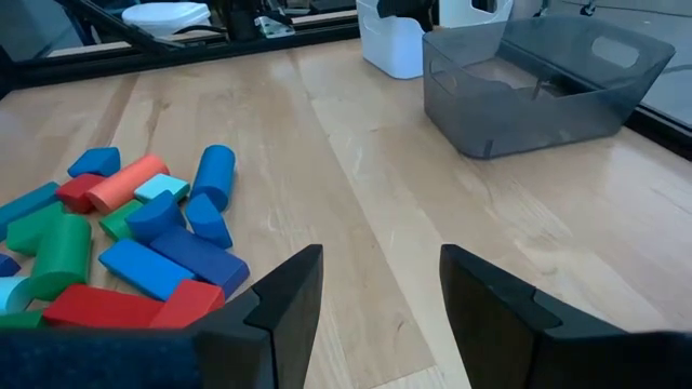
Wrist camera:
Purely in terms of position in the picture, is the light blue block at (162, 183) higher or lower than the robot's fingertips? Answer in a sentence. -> The light blue block at (162, 183) is higher in the picture.
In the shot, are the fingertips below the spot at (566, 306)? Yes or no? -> No.
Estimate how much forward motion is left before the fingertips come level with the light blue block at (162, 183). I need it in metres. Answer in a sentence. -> The forward offset of the light blue block at (162, 183) from the gripper's fingertips along the tool axis is 0.196 m.
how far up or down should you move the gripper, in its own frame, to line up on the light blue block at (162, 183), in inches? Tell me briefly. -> Move 1.6 in down.
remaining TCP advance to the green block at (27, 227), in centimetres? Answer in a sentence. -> The approach depth from the fingertips to the green block at (27, 227) is about 14.8 cm.
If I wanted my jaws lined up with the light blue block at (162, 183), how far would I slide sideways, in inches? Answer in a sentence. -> The left-right offset of the light blue block at (162, 183) with respect to the end effector is 6.8 in left.
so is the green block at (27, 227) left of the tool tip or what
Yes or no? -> yes
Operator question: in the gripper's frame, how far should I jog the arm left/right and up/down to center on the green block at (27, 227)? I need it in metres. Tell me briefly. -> You'd move 0.260 m left and 0.062 m down.
